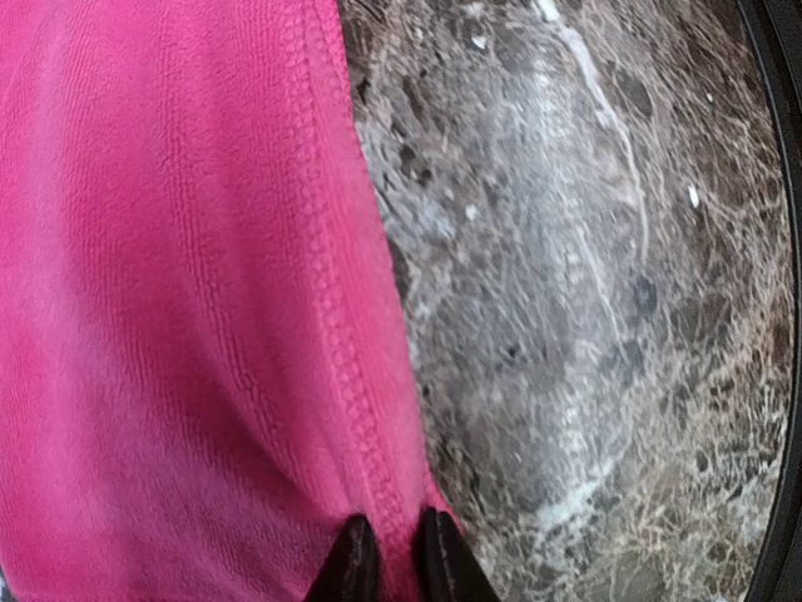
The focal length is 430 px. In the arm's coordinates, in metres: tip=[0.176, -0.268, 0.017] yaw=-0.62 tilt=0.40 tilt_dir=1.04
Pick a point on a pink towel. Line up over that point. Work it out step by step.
Pink towel: at (207, 391)
Where the gripper would land: (401, 512)
Gap right in the image ≈ -0.046 m
Gap up in the image ≈ 0.033 m
Image right, in the arm's axes = (cos(yaw), sin(yaw)) = (cos(-0.62), sin(-0.62)) = (0.814, -0.581)
Image up, in the arm's axes = (-sin(yaw), cos(yaw)) = (0.581, 0.814)
Move = gap right · image right + gap up · image up = -0.046 · (0.814, -0.581) + 0.033 · (0.581, 0.814) = (-0.018, 0.054) m
Target = tip + move = (0.176, -0.268) + (-0.018, 0.054) = (0.158, -0.214) m
Distance to move = √((-0.018)² + 0.054²) = 0.057 m
Lined up before moving (within 0.02 m)? 0.057 ≥ 0.02, so no
